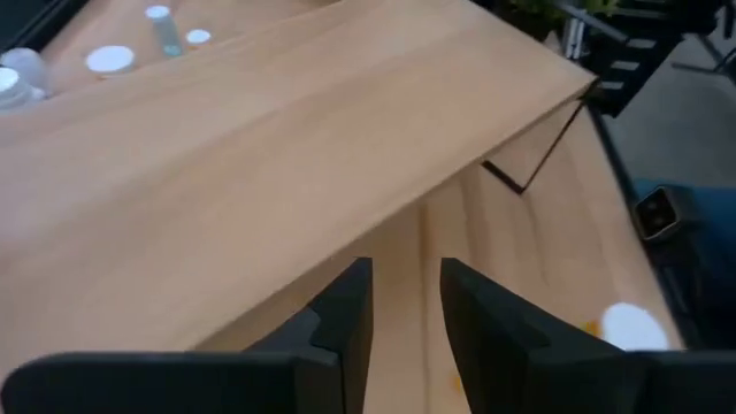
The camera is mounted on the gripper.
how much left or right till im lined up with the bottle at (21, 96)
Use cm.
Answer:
left by 32.6
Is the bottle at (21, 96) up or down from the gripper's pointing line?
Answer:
up
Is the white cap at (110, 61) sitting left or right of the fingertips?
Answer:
left
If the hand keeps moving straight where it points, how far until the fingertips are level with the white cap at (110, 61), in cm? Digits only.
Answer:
30.6
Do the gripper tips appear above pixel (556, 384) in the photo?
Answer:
yes
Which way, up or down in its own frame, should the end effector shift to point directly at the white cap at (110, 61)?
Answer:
up
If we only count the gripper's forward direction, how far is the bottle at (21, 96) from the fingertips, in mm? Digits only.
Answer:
249
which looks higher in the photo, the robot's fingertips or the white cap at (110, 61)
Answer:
the white cap at (110, 61)
